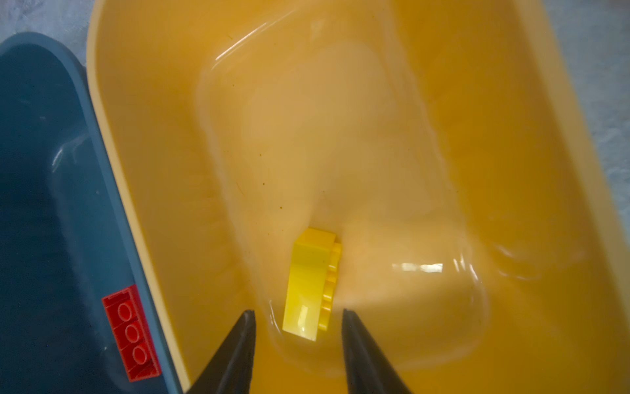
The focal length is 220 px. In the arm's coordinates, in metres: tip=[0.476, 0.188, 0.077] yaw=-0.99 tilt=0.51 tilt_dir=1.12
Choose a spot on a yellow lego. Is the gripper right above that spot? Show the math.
Yellow lego: pixel (316, 256)
Going straight down, the gripper lands at: (308, 299)
Offset right in the image ≈ 0.004 m
Offset up in the image ≈ 0.021 m
Image right, in the arm's axes = (cos(yaw), sin(yaw)) = (cos(-0.99), sin(-0.99)) = (0.549, -0.836)
Image up, in the arm's axes = (-sin(yaw), cos(yaw)) = (0.836, 0.549)
Move = offset right × image right + offset up × image up = 0.004 × (0.549, -0.836) + 0.021 × (0.836, 0.549) = (0.020, 0.008) m
Goal = tip + move = (0.476, 0.188) + (0.020, 0.008) = (0.496, 0.196) m
Length of the move = √(0.020² + 0.008²) = 0.022 m
Lined up (within 0.02 m)? 0.022 ≥ 0.02, so no
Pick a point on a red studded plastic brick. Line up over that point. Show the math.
Red studded plastic brick: pixel (123, 307)
Going straight down, the gripper lands at: (308, 299)
Offset right in the image ≈ -0.146 m
Offset up in the image ≈ -0.030 m
Image right, in the arm's axes = (cos(yaw), sin(yaw)) = (cos(-0.99), sin(-0.99)) = (0.549, -0.836)
Image up, in the arm's axes = (-sin(yaw), cos(yaw)) = (0.836, 0.549)
Move = offset right × image right + offset up × image up = -0.146 × (0.549, -0.836) + (-0.030) × (0.836, 0.549) = (-0.105, 0.106) m
Goal = tip + move = (0.476, 0.188) + (-0.105, 0.106) = (0.371, 0.294) m
Length of the move = √((-0.105)² + 0.106²) = 0.149 m
Lined up before moving (within 0.02 m)? 0.149 ≥ 0.02, so no
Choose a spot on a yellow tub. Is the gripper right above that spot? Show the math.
Yellow tub: pixel (384, 122)
Going straight down, the gripper lands at: (308, 299)
Offset right in the image ≈ 0.039 m
Offset up in the image ≈ 0.090 m
Image right, in the arm's axes = (cos(yaw), sin(yaw)) = (cos(-0.99), sin(-0.99)) = (0.549, -0.836)
Image up, in the arm's axes = (-sin(yaw), cos(yaw)) = (0.836, 0.549)
Move = offset right × image right + offset up × image up = 0.039 × (0.549, -0.836) + 0.090 × (0.836, 0.549) = (0.097, 0.017) m
Goal = tip + move = (0.476, 0.188) + (0.097, 0.017) = (0.573, 0.205) m
Length of the move = √(0.097² + 0.017²) = 0.098 m
Lined up (within 0.02 m)? 0.098 ≥ 0.02, so no
